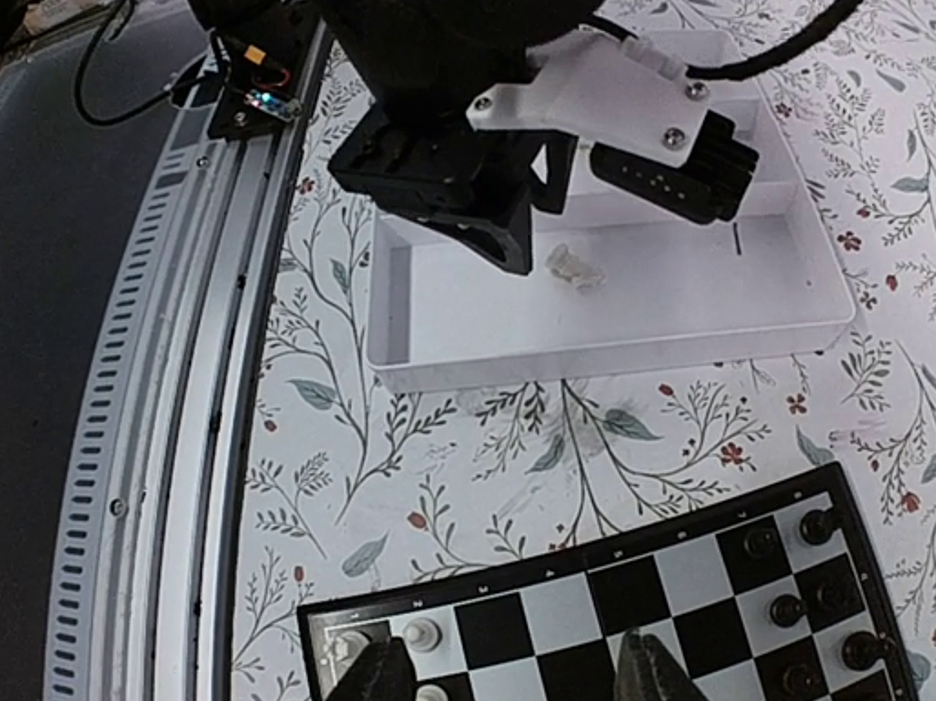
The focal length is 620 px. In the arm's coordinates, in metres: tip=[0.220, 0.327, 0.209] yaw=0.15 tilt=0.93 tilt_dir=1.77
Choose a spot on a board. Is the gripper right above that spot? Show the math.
Board: at (521, 661)
Going straight down, the gripper lands at: (538, 655)
Gap right in the image ~ -0.008 m
Gap up in the image ~ -0.003 m
Image right, in the arm's axes = (cos(yaw), sin(yaw)) = (cos(0.15), sin(0.15)) = (0.989, 0.149)
Image up, in the arm's axes = (-sin(yaw), cos(yaw)) = (-0.149, 0.989)
Move = gap right * image right + gap up * image up = -0.008 * (0.989, 0.149) + (-0.003) * (-0.149, 0.989) = (-0.007, -0.004) m
Goal = tip + move = (0.220, 0.327) + (-0.007, -0.004) = (0.213, 0.323) m
Distance to move = sqrt((-0.007)**2 + (-0.004)**2) = 0.008 m
Lined up (within 0.02 m)? 0.008 < 0.02, so yes
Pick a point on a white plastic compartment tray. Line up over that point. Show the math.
White plastic compartment tray: at (683, 301)
Going straight down, the gripper lands at: (538, 655)
Gap right in the image ~ 0.091 m
Gap up in the image ~ 0.188 m
Image right, in the arm's axes = (cos(yaw), sin(yaw)) = (cos(0.15), sin(0.15)) = (0.989, 0.149)
Image up, in the arm's axes = (-sin(yaw), cos(yaw)) = (-0.149, 0.989)
Move = gap right * image right + gap up * image up = 0.091 * (0.989, 0.149) + 0.188 * (-0.149, 0.989) = (0.062, 0.199) m
Goal = tip + move = (0.220, 0.327) + (0.062, 0.199) = (0.282, 0.526) m
Distance to move = sqrt(0.062**2 + 0.199**2) = 0.208 m
Lined up before moving (within 0.02 m)? 0.208 >= 0.02, so no
